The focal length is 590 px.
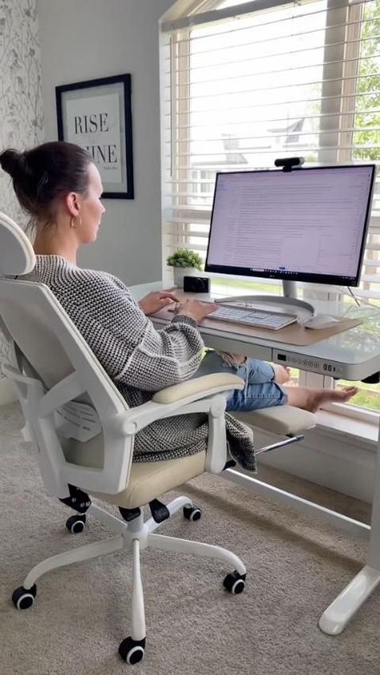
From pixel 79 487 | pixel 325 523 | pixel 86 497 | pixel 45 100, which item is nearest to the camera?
pixel 79 487

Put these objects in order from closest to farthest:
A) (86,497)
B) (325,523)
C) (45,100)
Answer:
(86,497) < (325,523) < (45,100)

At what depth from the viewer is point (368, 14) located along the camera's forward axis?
6.41 ft

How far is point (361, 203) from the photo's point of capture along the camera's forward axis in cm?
164

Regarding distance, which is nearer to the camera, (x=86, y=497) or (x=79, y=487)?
(x=79, y=487)

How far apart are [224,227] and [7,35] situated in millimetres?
1767

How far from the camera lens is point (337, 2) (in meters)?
1.99

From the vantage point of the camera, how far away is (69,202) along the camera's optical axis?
1.47m

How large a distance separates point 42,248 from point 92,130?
5.01 feet

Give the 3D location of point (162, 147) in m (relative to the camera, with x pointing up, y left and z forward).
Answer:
(0.83, 0.12, 2.55)

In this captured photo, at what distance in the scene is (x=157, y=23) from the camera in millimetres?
2438

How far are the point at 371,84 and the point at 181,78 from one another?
87 centimetres

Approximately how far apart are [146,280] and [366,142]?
1.15m

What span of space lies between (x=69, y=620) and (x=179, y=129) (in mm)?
1968

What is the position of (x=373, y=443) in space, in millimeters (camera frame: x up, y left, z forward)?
(-387, -664, 2127)

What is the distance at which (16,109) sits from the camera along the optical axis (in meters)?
3.00

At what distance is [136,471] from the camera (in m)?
1.40

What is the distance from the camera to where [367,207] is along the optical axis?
1.63 metres

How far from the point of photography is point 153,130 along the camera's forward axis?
256 centimetres

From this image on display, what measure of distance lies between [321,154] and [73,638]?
1.78m

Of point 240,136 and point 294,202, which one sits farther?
point 240,136

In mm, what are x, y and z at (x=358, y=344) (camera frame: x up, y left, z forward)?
(-18, -421, 1462)
